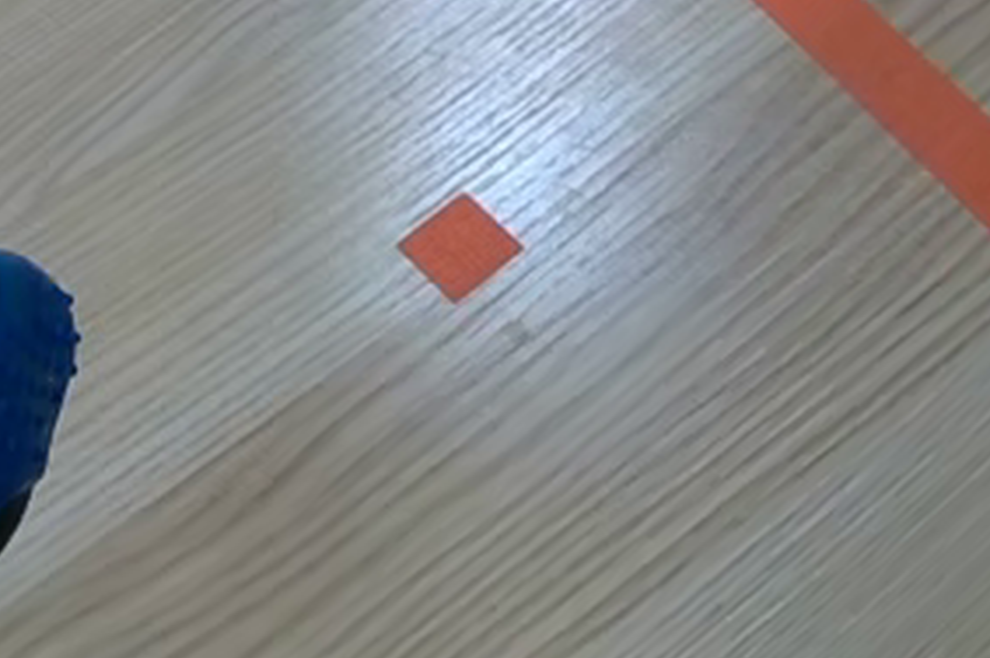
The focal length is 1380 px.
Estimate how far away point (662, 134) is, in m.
0.313
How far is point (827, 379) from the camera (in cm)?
28.8
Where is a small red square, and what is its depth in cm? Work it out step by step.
Position in the image: (463, 243)
Edge pixels: (428, 278), (487, 218)
Size in the image = √((487 − 428)² + (278 − 218)²) = 84 px
True size ≈ 1.9 cm
Distance = focal length × true size ÷ size in the image = 1380 × 1.9 ÷ 84 = 31.2 cm
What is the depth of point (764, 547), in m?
0.275
